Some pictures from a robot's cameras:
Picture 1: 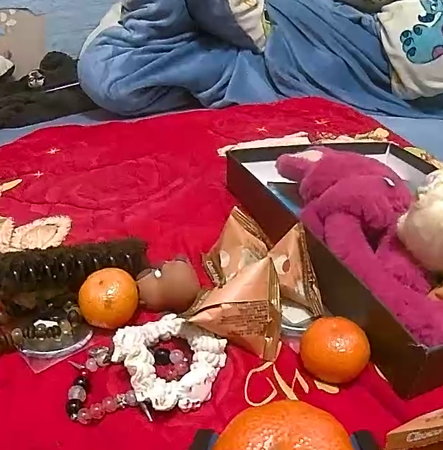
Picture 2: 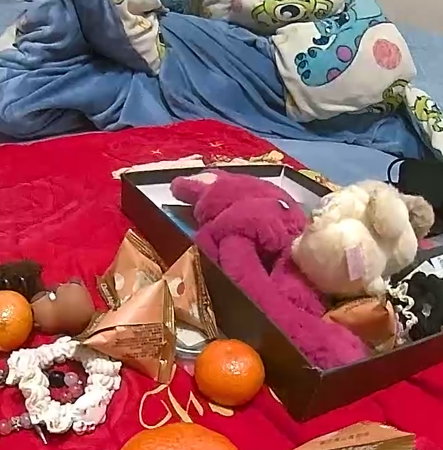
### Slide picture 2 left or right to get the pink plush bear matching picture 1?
right

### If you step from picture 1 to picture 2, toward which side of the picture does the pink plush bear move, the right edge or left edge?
left edge

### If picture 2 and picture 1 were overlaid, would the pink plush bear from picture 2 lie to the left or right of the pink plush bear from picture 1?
left

